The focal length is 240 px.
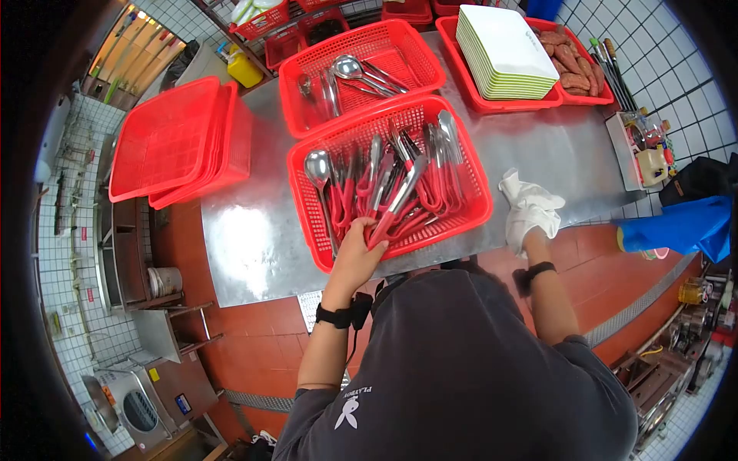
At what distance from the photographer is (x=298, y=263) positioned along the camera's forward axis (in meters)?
0.662

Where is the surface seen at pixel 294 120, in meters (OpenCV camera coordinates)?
(-0.258, -0.319, 0.545)

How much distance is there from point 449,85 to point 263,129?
66.3 cm

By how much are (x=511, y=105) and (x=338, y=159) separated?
488 mm

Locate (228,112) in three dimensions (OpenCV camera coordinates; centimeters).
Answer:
(-47.4, -37.0, 50.4)

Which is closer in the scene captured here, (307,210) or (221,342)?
(307,210)

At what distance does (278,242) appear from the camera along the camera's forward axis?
2.223 ft

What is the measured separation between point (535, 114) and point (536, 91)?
113mm

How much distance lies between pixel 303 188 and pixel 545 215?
642 millimetres

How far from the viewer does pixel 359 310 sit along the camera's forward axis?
414mm

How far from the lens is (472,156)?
0.498 metres

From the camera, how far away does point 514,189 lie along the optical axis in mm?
570

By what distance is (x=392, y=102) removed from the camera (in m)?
0.532

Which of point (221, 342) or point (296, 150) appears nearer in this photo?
point (296, 150)

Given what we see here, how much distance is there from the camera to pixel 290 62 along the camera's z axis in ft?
1.781

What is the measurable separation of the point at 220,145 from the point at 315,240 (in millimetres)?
401

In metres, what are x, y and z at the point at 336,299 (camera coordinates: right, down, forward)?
(-0.087, 0.100, 0.370)

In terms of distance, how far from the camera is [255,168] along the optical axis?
680 mm

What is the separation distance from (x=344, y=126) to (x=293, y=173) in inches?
6.85

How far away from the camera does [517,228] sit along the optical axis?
543 millimetres
